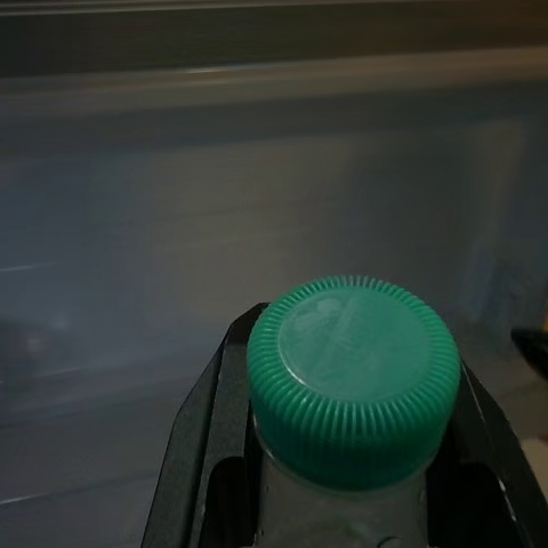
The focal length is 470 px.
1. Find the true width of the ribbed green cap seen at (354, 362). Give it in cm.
2.9 centimeters, roughly.
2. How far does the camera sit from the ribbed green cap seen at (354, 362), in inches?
Close to 2.6 inches.
